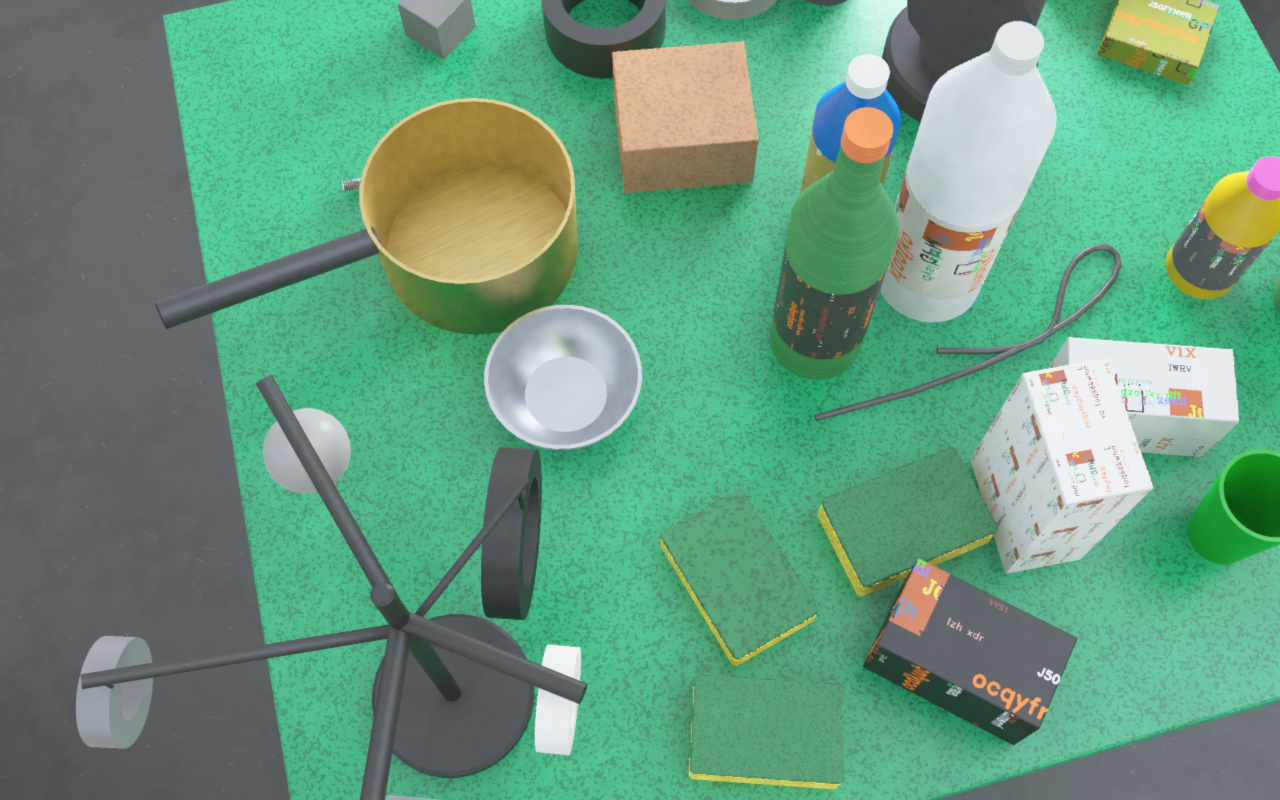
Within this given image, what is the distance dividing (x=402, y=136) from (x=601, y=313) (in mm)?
219

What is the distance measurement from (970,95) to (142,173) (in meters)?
1.585

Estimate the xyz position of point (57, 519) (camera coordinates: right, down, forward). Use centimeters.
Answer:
(-81.4, 16.7, 189.5)

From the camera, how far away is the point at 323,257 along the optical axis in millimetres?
1038

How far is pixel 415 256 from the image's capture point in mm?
1148

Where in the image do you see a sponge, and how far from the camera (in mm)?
[906, 520], 1022 mm

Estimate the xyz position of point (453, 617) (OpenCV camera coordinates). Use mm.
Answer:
(-140, 163, 1016)

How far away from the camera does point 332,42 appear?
4.071 feet

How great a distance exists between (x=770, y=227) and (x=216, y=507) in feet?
3.492

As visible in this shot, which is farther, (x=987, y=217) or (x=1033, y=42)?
(x=987, y=217)

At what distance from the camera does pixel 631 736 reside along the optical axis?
99.4 centimetres

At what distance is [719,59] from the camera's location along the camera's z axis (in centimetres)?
115.0

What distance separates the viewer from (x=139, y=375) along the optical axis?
6.498 feet

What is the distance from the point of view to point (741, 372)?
110.7 cm

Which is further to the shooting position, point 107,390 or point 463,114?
point 107,390

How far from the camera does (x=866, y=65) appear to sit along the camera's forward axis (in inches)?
39.08

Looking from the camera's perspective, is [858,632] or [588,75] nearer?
[858,632]

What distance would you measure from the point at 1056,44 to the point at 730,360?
0.438 m

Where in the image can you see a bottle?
(1227, 232)
